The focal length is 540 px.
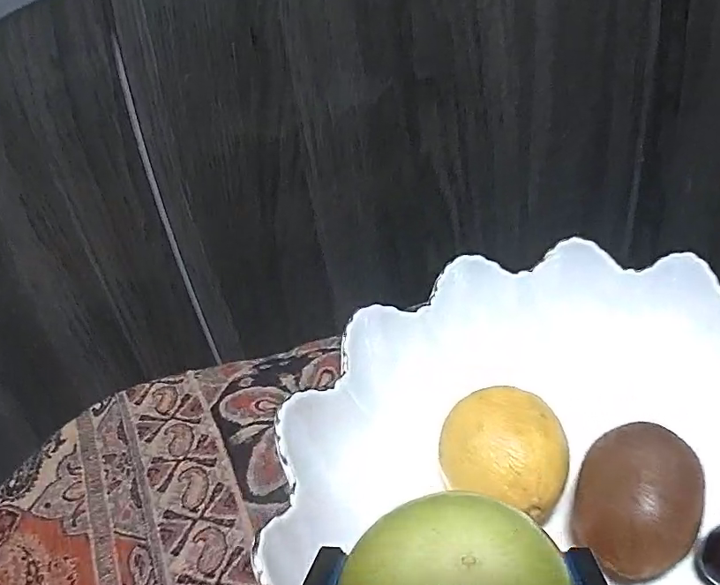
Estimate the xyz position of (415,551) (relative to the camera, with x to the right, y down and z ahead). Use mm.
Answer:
(8, 43, 83)

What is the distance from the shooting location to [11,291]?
350 mm

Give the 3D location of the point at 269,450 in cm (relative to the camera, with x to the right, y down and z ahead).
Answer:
(-5.0, 8.2, 27.9)

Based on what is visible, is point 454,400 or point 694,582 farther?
point 454,400

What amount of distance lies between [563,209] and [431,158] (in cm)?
15.9

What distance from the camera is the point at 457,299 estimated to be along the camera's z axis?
10.62 inches

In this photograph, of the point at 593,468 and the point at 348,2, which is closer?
the point at 593,468

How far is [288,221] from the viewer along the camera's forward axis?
415 millimetres

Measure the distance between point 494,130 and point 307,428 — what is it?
0.32 m

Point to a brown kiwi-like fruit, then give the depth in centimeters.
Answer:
[640, 500], 16.7 centimeters

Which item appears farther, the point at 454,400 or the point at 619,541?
the point at 454,400

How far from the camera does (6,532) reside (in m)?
0.26

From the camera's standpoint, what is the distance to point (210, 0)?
0.31 m

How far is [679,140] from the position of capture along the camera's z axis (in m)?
0.44

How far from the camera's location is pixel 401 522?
0.09 meters

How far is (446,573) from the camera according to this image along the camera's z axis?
0.258 ft

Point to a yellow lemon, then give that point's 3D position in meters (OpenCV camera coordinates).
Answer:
(503, 452), at (0.054, 0.060, 0.193)

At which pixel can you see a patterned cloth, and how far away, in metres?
(106, 528), 0.253 metres

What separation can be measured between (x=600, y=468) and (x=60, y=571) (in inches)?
10.82

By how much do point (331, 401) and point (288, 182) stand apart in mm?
221
